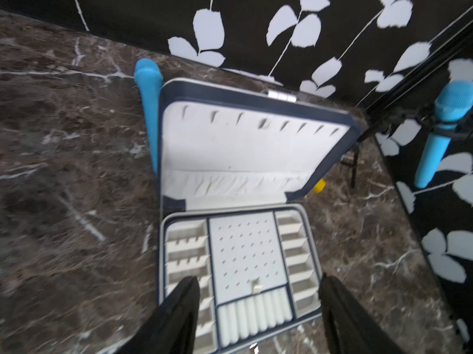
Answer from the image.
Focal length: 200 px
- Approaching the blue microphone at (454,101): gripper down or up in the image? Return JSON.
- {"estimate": "up"}
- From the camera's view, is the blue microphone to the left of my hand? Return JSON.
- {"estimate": false}
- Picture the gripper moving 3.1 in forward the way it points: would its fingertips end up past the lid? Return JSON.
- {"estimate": false}
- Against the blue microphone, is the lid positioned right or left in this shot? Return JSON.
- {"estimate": "left"}
